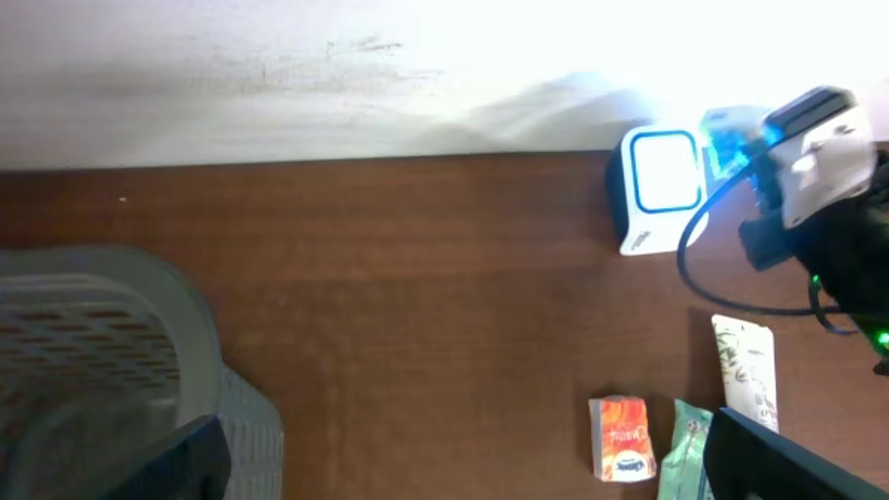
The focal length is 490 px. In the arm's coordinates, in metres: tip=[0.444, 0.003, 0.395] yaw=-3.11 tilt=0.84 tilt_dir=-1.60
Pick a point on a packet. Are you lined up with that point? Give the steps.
Packet: pixel (623, 453)
Where the gripper would land, going straight down: (442, 455)
Gap right in the image ≈ 0.172 m
Gap up in the image ≈ 0.003 m
Image right, in the arm's axes = (cos(yaw), sin(yaw)) = (cos(-3.11), sin(-3.11)) = (-1.000, -0.032)
Image up, in the arm's axes = (-sin(yaw), cos(yaw)) = (0.032, -1.000)
Move = gap right × image right + gap up × image up = 0.172 × (-1.000, -0.032) + 0.003 × (0.032, -1.000) = (-0.172, -0.009) m
Goal = tip + move = (0.444, 0.003) + (-0.172, -0.009) = (0.272, -0.006) m
Length of the move = √((-0.172)² + (-0.009)²) = 0.172 m
Lined up (within 0.02 m)? 0.172 ≥ 0.02, so no
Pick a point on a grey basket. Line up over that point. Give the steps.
Grey basket: pixel (109, 371)
Where the gripper would land, going straight down: (442, 455)
Gap right in the image ≈ -0.271 m
Gap up in the image ≈ 0.060 m
Image right, in the arm's axes = (cos(yaw), sin(yaw)) = (cos(-3.11), sin(-3.11)) = (-1.000, -0.032)
Image up, in the arm's axes = (-sin(yaw), cos(yaw)) = (0.032, -1.000)
Move = gap right × image right + gap up × image up = -0.271 × (-1.000, -0.032) + 0.060 × (0.032, -1.000) = (0.273, -0.051) m
Goal = tip + move = (0.444, 0.003) + (0.273, -0.051) = (0.717, -0.048) m
Length of the move = √(0.273² + (-0.051)²) = 0.278 m
Lined up already (within 0.02 m)? 0.278 ≥ 0.02, so no
